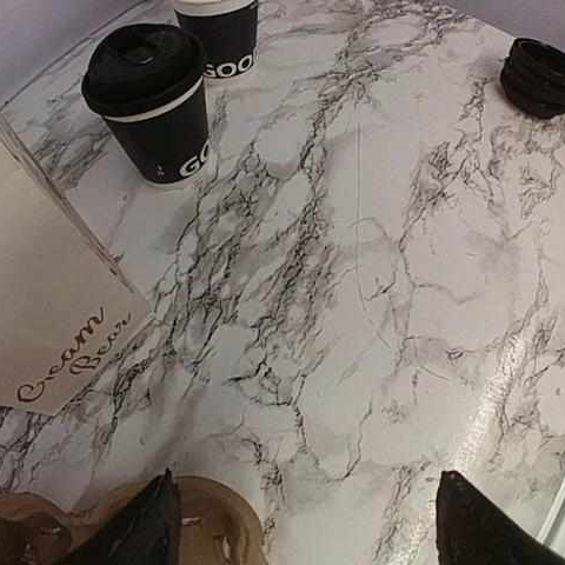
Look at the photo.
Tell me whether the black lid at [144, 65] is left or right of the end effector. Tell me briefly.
Should be left.
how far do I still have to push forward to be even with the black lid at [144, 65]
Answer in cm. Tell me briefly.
18.8 cm ahead.
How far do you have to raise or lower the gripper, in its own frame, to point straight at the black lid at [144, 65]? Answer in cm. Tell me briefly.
I'd say 12.9 cm up.
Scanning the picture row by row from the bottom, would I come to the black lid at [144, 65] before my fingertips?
No.
